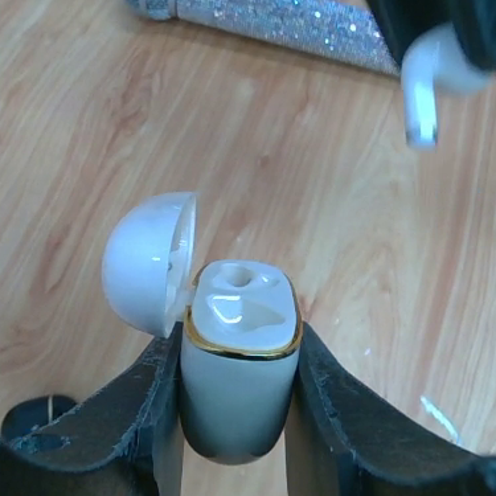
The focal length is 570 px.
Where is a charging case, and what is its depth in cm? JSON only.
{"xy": [242, 378], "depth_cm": 9.9}
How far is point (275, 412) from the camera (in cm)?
10.5
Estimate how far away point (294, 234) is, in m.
0.373
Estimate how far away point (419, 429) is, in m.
0.084
